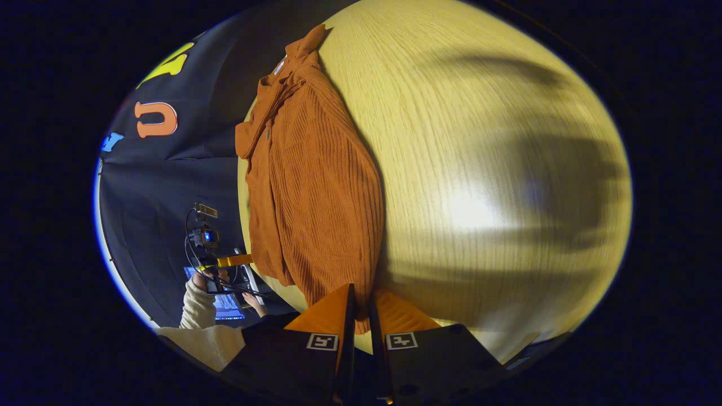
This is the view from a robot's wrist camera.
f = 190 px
I need to know: is the lit blue screen at pixel x=227, y=305 nearer the camera than the point at x=423, y=296 is? (yes/no) Answer: No
I need to know: is the point at x=445, y=193 nearer the camera than the point at x=237, y=305 is? (yes/no) Answer: Yes
I need to know: is the point at x=236, y=215 nearer the camera than the point at x=269, y=165 is? (yes/no) Answer: No
I need to know: is the point at x=447, y=141 nearer the camera than the point at x=316, y=241 is? (yes/no) Answer: Yes
